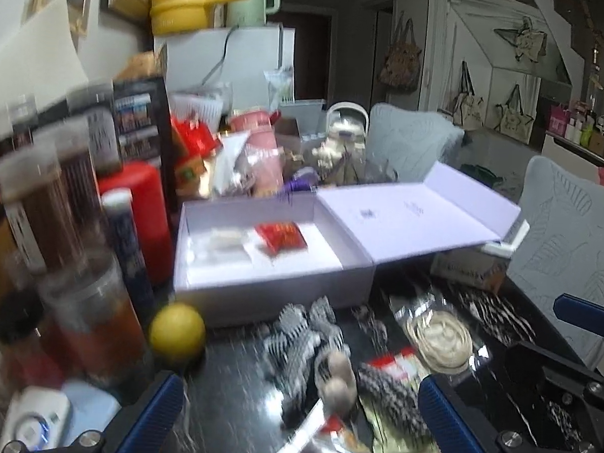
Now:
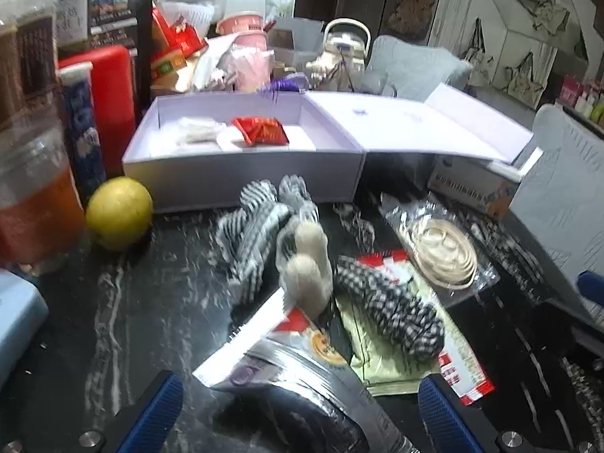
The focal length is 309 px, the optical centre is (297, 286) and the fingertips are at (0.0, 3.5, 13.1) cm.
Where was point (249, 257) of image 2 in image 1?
[295, 378]
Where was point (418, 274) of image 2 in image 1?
[422, 365]
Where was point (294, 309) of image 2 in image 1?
[332, 416]
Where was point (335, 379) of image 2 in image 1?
out of view
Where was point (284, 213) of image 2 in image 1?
[317, 343]
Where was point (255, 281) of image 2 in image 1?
[301, 397]
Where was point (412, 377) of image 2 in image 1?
[418, 451]
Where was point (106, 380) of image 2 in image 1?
out of view
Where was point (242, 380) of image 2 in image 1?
out of view
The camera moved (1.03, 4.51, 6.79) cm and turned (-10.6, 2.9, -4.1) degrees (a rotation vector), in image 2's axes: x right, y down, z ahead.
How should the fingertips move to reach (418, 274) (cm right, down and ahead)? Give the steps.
Same point in image 1: (422, 365)
Lens distortion: too large to triangulate
Depth by eye ≈ 23.9 cm
Right of the camera ≈ 9.9 cm
Down from the camera ≈ -1.0 cm
Offset = (right, down, depth) - fingertips = (9.9, -1.0, 23.9) - (0.0, 3.5, 13.1) = (9.9, -4.5, 10.8) cm
Between the fingers? no
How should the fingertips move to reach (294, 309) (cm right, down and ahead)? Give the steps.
Same point in image 1: (332, 416)
Lens distortion: too large to triangulate
Depth by eye ≈ 16.5 cm
Right of the camera = (x - centre x) × depth / focal length = (294 - 297) × 16.5 / 309 = -0.2 cm
Down from the camera = (y - centre y) × depth / focal length = (309 - 286) × 16.5 / 309 = 1.2 cm
Offset = (right, down, depth) - fingertips = (-0.2, 1.2, 16.5) - (0.0, 3.5, 13.1) = (-0.2, -2.3, 3.4) cm
Between the fingers? no
